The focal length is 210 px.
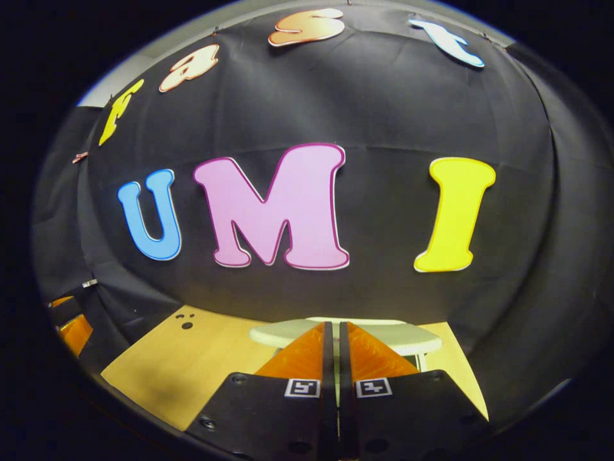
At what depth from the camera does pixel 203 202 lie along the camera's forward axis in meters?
0.447

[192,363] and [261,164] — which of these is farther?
[192,363]

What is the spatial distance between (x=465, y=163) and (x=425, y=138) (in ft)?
0.332

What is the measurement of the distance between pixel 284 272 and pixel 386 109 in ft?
1.514

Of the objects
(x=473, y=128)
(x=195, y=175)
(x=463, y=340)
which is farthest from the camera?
(x=463, y=340)

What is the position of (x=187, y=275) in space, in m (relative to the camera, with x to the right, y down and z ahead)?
(-0.399, 0.160, 0.579)

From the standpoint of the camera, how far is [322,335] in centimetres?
11.5

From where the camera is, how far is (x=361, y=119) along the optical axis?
32.3 centimetres

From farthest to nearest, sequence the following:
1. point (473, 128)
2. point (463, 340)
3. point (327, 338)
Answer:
point (463, 340) > point (473, 128) > point (327, 338)

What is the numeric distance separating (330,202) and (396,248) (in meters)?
0.177

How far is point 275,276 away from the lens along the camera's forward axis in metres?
0.497

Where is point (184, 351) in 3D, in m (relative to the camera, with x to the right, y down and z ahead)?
(-0.447, 0.456, 0.490)

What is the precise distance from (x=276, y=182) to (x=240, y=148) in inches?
4.73

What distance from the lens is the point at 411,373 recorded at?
0.197 feet

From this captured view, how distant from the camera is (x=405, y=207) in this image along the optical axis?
14.33 inches

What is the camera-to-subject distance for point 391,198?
364 millimetres

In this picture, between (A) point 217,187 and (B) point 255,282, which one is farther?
(B) point 255,282

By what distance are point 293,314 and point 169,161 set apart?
1.995 feet

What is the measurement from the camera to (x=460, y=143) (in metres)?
0.287

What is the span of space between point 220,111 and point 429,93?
448 mm

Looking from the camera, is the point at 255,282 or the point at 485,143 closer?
the point at 485,143

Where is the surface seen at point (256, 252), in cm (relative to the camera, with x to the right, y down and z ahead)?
(-12.0, 5.7, 47.0)

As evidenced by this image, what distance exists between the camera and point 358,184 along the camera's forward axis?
368mm
